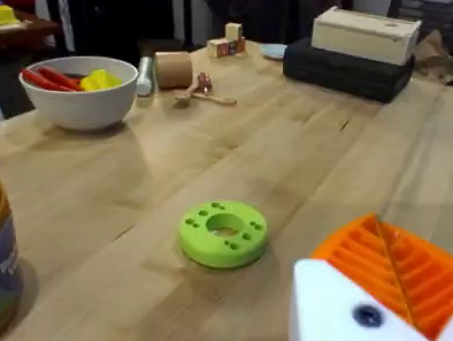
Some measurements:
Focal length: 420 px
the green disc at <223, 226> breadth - 8 cm.
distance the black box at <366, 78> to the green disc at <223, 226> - 48 cm.
